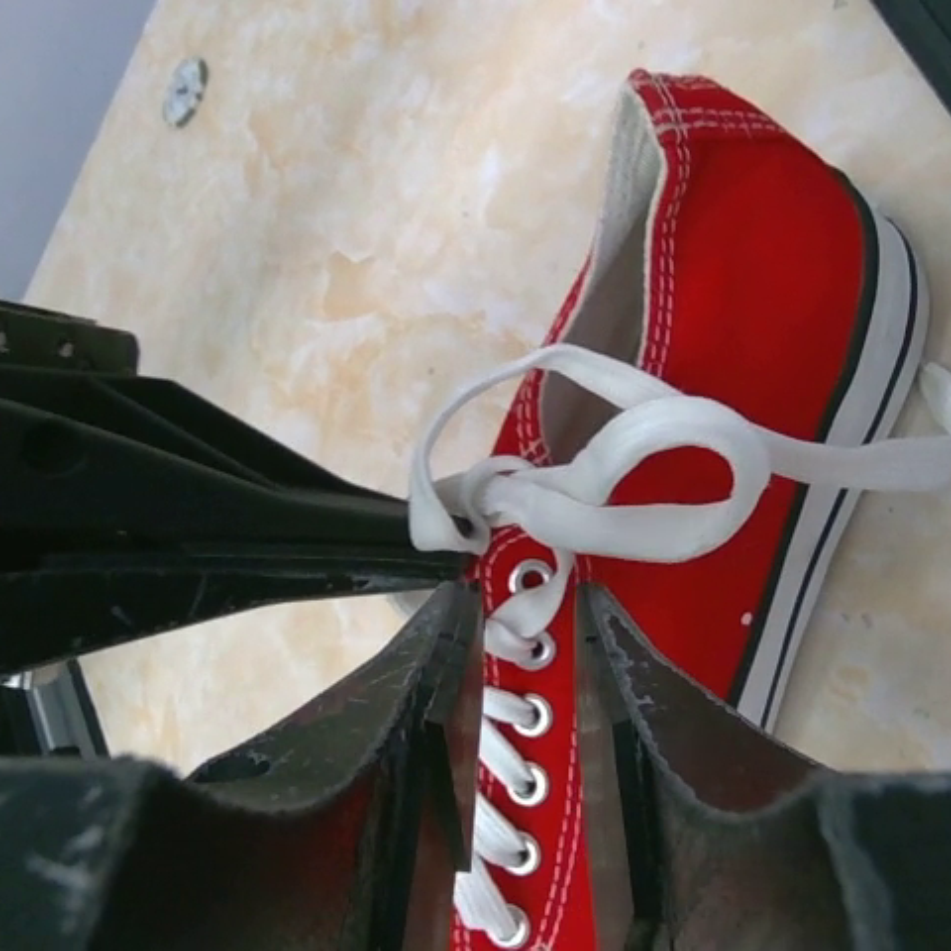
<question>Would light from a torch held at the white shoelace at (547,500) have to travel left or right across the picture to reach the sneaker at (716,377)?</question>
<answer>right</answer>
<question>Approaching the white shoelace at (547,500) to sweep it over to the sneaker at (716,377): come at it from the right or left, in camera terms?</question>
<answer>left</answer>
